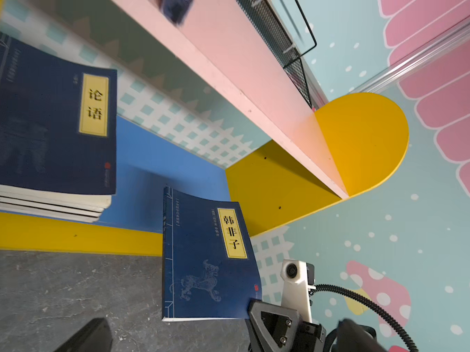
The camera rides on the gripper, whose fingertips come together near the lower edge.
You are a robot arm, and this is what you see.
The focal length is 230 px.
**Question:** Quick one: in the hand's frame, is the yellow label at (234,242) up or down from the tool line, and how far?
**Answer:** Down: 109 millimetres.

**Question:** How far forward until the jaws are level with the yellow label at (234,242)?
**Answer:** Approx. 206 millimetres.

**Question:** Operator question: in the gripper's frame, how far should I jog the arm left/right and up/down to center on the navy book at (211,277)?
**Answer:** Left: 11 millimetres and down: 115 millimetres.

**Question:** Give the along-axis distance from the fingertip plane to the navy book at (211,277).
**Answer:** Approx. 149 millimetres.

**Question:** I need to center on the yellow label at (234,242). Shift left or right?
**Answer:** Right.

